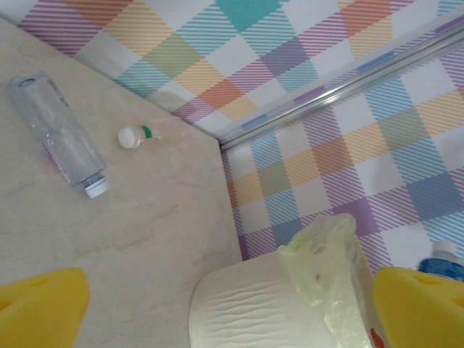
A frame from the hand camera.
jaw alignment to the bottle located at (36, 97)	left by 250 mm; up by 2 mm
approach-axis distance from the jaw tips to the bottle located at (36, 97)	308 mm
